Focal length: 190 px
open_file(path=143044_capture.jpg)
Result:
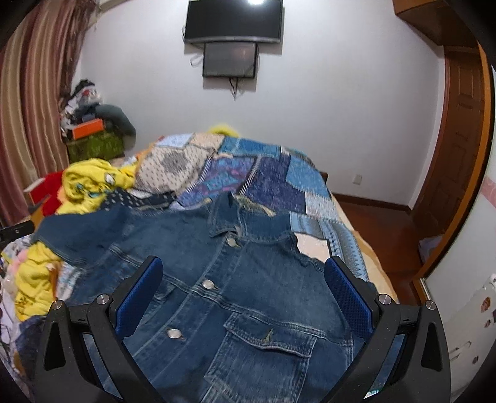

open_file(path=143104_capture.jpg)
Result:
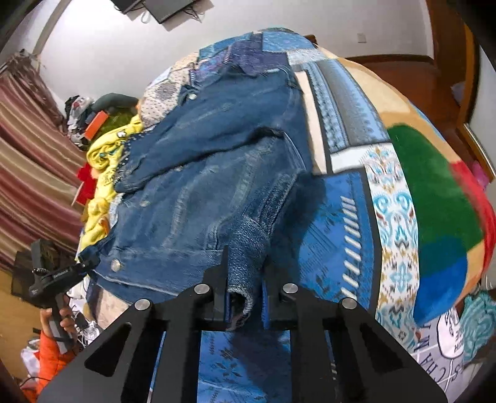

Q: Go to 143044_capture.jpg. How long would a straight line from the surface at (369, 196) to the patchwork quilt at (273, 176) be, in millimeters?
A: ~1533 millimetres
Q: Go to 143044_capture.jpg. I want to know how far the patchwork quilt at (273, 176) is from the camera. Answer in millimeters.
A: ~643 millimetres
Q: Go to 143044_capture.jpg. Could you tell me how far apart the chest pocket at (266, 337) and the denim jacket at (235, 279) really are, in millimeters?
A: ~117 millimetres
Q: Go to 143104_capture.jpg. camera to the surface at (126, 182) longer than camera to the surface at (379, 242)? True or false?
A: true
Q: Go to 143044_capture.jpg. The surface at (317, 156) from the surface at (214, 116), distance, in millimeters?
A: ~912 millimetres
